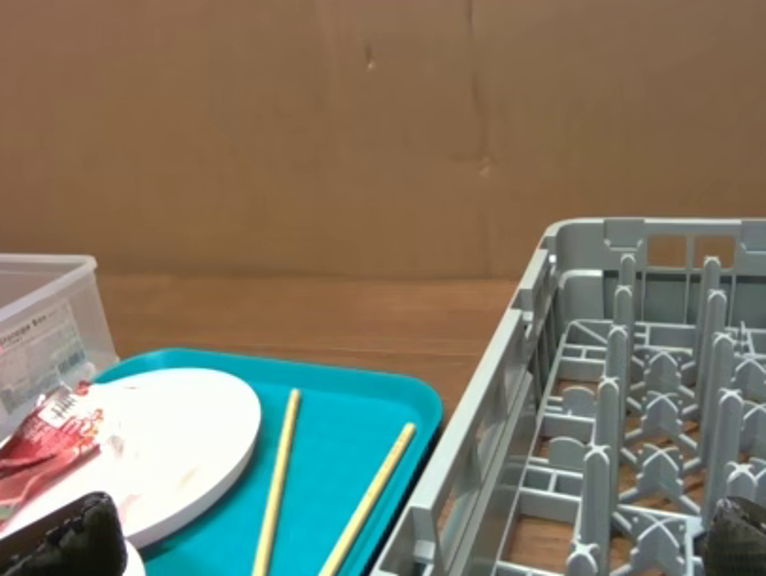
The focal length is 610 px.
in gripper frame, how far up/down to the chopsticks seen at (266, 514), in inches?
The gripper should go 7.3in down.
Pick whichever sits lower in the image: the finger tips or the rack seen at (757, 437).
In the image, the finger tips appear lower than the rack seen at (757, 437).
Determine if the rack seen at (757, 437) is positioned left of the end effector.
No.
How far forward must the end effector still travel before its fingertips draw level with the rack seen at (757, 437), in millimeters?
Looks like 212mm.
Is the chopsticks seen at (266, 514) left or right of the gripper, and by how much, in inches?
It comes to 3.3in to the left.
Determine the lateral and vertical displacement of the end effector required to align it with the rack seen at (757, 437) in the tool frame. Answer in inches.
It's 7.7in to the right and 5.6in down.
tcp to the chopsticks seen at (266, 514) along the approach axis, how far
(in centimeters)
19.8cm in the pointing direction.
